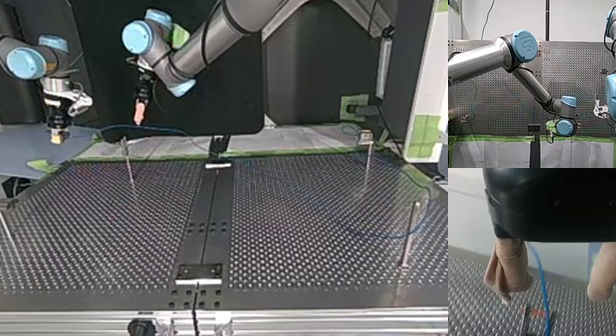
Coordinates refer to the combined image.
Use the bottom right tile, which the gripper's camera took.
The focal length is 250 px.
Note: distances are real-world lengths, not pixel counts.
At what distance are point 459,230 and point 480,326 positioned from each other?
73.4 cm

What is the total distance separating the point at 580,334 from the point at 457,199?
81.8cm

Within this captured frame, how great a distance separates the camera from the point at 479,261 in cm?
66.4

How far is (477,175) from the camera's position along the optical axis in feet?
4.16

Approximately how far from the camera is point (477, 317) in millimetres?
473

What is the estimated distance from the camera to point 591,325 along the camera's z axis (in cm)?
50.9

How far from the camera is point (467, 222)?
1102 millimetres

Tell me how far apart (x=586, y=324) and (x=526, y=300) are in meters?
0.14

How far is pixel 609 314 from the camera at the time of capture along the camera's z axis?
56.0 cm

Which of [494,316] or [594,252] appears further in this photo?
[594,252]

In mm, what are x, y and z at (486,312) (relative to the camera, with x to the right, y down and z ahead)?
(-88, 118, 490)

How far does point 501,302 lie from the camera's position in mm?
530

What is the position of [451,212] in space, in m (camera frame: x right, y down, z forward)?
(-0.339, -0.167, 1.103)

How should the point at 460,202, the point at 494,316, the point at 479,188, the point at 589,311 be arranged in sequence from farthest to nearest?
the point at 479,188 → the point at 460,202 → the point at 589,311 → the point at 494,316

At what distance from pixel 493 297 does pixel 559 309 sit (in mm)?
143

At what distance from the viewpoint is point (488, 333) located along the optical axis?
44.2 cm

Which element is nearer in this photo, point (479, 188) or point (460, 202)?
point (460, 202)
